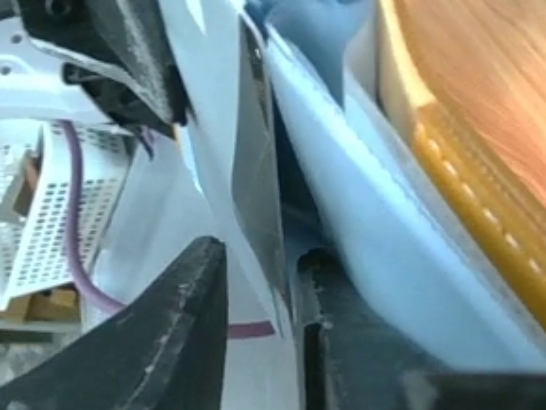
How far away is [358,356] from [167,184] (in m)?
0.695

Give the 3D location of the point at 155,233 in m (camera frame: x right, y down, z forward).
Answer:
(-0.112, 0.026, 0.787)

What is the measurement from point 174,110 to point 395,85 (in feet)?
0.233

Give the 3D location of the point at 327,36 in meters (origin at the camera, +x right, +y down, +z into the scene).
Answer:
(0.007, -0.020, 0.096)

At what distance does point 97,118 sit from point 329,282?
0.357m

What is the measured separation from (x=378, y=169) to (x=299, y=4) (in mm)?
22

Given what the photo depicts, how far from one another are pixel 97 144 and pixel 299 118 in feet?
2.622

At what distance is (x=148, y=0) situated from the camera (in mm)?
154

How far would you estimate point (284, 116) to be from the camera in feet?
0.347

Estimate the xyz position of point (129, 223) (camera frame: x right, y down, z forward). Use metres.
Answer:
(-0.153, 0.019, 0.872)

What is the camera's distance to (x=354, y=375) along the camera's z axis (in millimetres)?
84

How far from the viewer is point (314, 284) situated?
0.382 feet

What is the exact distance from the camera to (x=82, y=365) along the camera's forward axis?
8.9cm

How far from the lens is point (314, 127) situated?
0.100 meters

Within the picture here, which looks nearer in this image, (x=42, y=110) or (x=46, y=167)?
(x=42, y=110)

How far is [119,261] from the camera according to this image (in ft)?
2.933

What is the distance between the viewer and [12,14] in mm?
219

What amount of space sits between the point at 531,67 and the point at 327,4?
26.9 centimetres

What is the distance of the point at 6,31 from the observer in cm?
43.8
